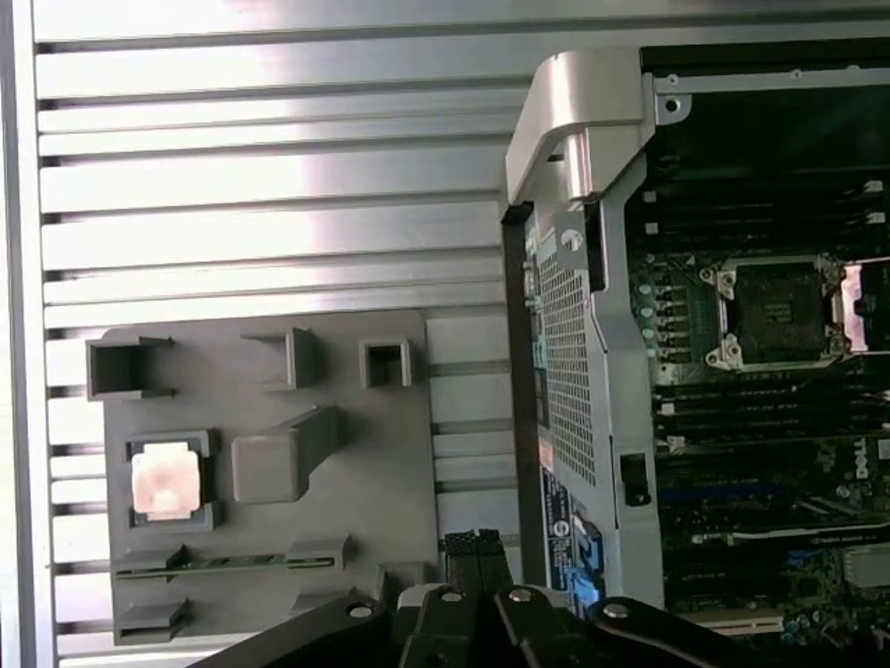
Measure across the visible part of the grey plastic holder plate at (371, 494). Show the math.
Actual size ≈ 21.7 cm
Edges: (108, 483), (432, 465)
Size in the image = √((432 - 108)² + (483 - 465)²) = 324 px
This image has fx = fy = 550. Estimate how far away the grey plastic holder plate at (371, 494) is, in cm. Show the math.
Distance = focal length · actual size / size in the image = 550 · 21.7 / 324 = 36.8 cm
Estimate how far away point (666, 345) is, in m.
0.361
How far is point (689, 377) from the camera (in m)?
0.361
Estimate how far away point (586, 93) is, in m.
0.214
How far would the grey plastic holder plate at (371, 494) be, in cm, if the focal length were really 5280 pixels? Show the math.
Distance = focal length · actual size / size in the image = 5280 · 21.7 / 324 = 353.6 cm
